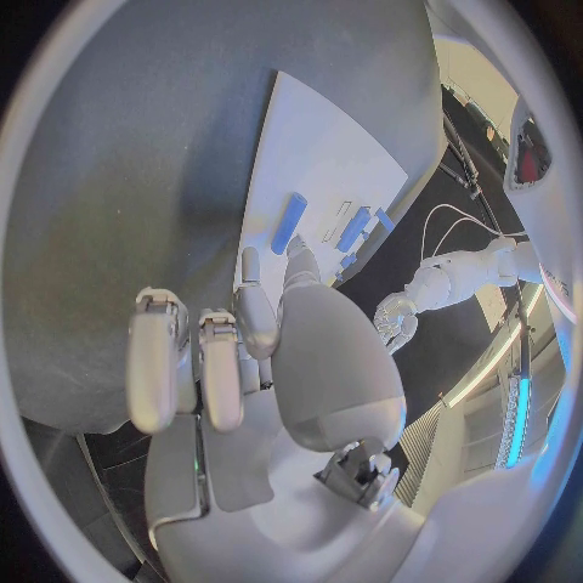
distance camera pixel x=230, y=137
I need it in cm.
Roughly 7.2 centimetres.
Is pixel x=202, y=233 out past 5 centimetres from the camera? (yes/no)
yes
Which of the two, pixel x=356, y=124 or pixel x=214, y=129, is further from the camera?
The more distant is pixel x=356, y=124.
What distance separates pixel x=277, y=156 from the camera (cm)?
About 9.6 centimetres from the camera.
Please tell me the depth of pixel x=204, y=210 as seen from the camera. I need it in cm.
Roughly 9.5 centimetres from the viewpoint.
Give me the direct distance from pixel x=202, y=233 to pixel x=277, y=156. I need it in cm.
The distance is about 6.8 centimetres.
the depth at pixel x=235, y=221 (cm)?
12.0 centimetres, roughly.
